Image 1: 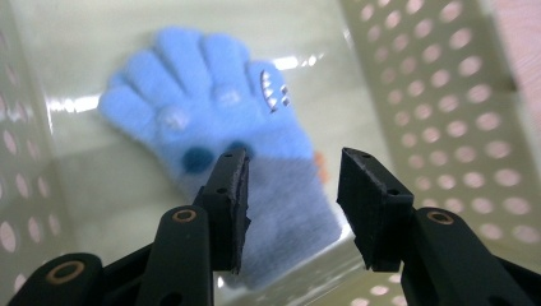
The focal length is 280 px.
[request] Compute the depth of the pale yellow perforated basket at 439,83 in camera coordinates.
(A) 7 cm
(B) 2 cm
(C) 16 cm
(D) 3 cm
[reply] C
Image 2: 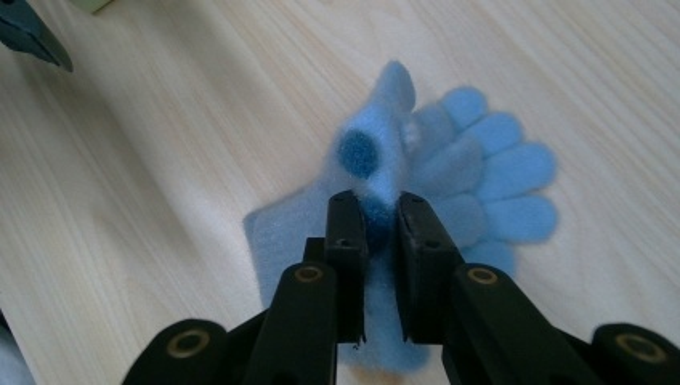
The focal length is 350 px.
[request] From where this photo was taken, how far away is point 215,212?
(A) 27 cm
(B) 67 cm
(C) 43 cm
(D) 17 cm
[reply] D
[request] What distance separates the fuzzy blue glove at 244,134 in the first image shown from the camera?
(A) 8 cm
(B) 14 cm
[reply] B
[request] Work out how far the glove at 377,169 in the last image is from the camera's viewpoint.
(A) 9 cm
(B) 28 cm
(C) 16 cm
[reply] A
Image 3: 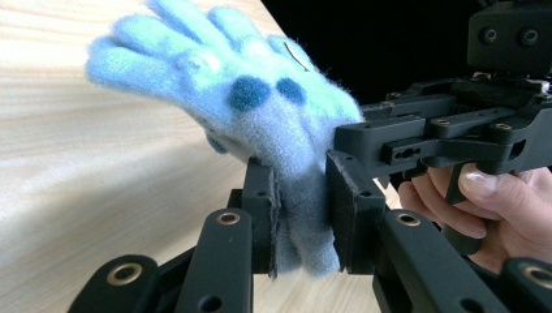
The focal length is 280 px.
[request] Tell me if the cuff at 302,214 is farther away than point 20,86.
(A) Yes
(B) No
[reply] B
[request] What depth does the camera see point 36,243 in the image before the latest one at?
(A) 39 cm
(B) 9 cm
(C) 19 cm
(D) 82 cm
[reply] C
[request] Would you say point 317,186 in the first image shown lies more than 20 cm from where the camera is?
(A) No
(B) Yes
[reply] A
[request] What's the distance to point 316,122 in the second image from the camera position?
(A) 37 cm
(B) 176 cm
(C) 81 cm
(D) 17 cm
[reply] D
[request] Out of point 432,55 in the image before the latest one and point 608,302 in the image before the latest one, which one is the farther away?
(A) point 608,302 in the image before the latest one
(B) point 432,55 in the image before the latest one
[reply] B
